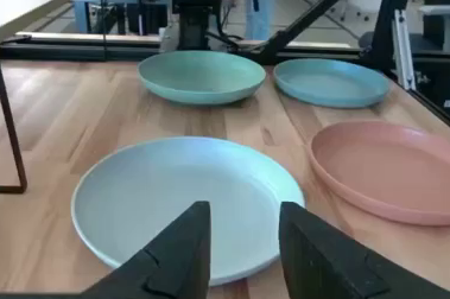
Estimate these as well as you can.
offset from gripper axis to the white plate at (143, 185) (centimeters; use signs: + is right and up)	[-8.3, -10.7]
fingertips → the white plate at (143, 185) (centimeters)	28.7
